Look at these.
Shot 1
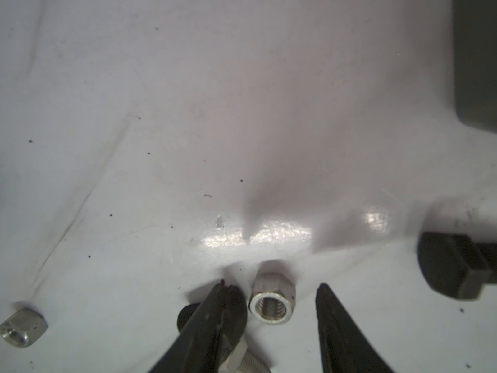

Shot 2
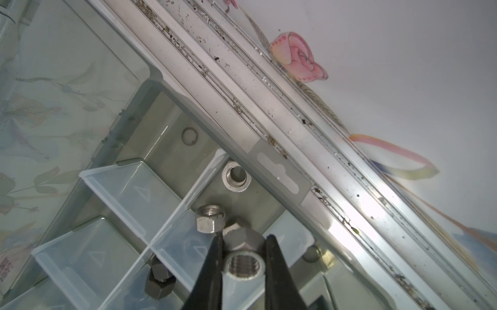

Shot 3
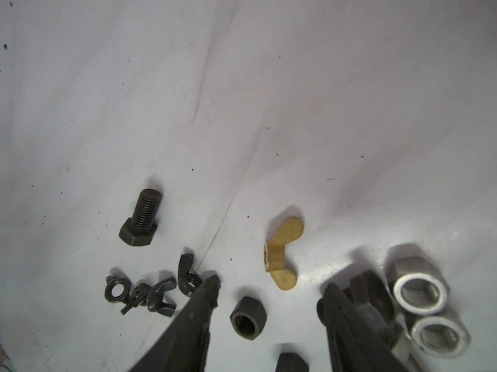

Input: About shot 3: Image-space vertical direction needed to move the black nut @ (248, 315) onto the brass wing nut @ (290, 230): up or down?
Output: up
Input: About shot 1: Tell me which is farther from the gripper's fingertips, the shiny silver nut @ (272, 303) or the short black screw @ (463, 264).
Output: the short black screw
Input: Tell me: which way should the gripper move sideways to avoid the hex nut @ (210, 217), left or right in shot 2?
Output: right
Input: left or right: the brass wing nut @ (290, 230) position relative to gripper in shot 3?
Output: right
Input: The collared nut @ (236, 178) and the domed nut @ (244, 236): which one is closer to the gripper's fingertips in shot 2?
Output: the domed nut
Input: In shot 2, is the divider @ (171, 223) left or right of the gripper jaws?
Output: left
